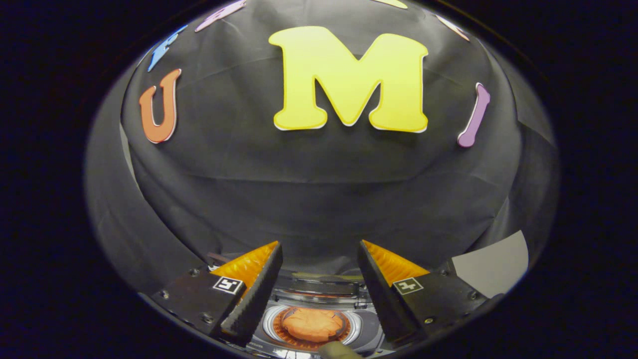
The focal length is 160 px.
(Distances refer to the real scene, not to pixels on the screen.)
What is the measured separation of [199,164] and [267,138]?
0.273m

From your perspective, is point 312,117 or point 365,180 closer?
point 312,117

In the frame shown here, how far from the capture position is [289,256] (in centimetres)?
70.2

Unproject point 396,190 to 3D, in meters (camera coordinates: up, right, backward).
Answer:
(-0.033, 0.223, -0.459)

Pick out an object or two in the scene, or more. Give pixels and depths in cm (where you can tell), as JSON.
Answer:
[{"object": "small top-loading washing machine", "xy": [366, 332]}, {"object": "black cloth wall", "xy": [319, 199], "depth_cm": 47.6}, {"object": "orange garment", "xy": [313, 323]}, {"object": "raised lid", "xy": [319, 287]}]

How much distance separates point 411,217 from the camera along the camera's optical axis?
1.755ft

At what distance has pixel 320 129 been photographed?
0.348m

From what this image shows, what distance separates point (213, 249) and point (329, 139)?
0.954 metres

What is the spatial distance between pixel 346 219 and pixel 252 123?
0.441 metres

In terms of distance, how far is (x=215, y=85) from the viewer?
0.253 metres

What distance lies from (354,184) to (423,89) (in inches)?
13.82

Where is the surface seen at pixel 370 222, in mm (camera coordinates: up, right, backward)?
(-170, 167, -545)

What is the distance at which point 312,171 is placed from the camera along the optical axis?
0.417m

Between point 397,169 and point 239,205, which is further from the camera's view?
point 239,205

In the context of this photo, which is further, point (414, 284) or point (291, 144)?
point (291, 144)

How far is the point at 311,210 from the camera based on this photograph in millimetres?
505

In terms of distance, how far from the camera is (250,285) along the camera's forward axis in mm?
70

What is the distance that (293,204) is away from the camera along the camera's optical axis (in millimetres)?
490
